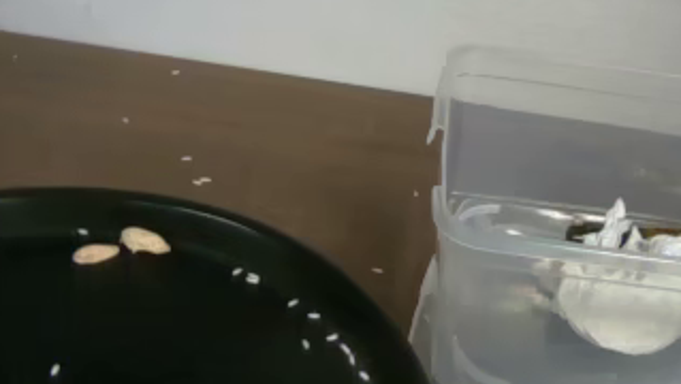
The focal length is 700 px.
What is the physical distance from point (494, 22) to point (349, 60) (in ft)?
0.441

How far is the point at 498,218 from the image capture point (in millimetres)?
432

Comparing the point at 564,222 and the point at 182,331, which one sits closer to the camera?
the point at 182,331

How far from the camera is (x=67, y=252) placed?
1.264 ft

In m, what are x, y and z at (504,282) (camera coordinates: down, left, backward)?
(0.035, -0.065, -0.265)

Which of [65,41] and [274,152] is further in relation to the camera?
[65,41]

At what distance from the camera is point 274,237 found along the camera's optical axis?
1.199 ft

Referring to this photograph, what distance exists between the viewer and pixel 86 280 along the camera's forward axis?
1.226 feet

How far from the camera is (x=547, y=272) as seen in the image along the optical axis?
255 mm

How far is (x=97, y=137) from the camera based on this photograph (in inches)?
20.50

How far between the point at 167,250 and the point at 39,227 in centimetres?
6.9

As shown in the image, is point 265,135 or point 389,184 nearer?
point 389,184

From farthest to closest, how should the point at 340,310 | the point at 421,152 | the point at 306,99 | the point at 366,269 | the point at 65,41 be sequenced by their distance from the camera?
the point at 65,41 → the point at 306,99 → the point at 421,152 → the point at 366,269 → the point at 340,310

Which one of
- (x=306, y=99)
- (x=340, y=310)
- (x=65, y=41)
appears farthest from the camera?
(x=65, y=41)

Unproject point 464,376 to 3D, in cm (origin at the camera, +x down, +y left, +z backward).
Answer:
(8.5, -5.8, -31.5)

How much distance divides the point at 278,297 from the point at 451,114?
133 millimetres

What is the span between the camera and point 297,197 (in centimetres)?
46.6

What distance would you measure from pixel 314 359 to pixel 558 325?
0.107 m

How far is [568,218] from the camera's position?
16.95 inches

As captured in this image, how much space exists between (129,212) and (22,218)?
0.179ft

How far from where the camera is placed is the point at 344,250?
1.375ft

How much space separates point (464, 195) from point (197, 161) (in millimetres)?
188

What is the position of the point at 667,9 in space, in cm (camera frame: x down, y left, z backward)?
(-15.2, -27.2, -54.1)
